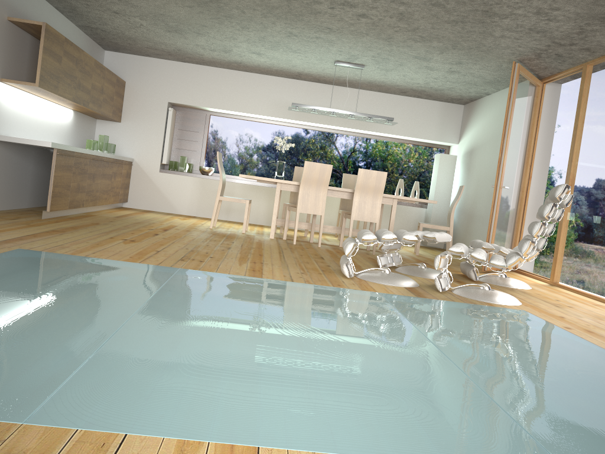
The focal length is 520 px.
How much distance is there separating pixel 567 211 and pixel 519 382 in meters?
4.14

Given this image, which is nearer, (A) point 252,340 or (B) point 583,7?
(A) point 252,340

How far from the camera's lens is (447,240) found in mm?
5198

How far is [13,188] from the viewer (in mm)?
5922

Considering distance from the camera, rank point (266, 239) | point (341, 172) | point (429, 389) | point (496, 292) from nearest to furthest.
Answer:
point (429, 389) < point (496, 292) < point (266, 239) < point (341, 172)

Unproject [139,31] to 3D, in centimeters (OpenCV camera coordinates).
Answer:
(-214, -237, 690)

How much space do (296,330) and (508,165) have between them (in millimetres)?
4532

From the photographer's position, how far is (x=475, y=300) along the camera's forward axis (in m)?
4.06

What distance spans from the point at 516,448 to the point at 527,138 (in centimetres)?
564

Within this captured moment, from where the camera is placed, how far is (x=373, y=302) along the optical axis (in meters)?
3.40

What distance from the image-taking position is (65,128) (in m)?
7.18

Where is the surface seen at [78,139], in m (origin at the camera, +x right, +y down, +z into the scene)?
(-3.31, -1.06, 7.75)

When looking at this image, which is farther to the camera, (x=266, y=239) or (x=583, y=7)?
(x=266, y=239)

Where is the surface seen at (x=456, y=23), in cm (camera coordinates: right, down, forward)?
(148, -180, 505)

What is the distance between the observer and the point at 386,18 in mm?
5166

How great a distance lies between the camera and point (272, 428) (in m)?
1.44

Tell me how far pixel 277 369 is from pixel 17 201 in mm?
5293

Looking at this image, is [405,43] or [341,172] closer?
[405,43]

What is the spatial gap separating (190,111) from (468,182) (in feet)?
15.5

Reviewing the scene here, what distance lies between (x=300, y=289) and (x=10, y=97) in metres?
4.13

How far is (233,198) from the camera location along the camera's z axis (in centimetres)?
689

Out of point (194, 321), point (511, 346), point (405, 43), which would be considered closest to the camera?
point (194, 321)

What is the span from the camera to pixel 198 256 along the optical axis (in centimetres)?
437
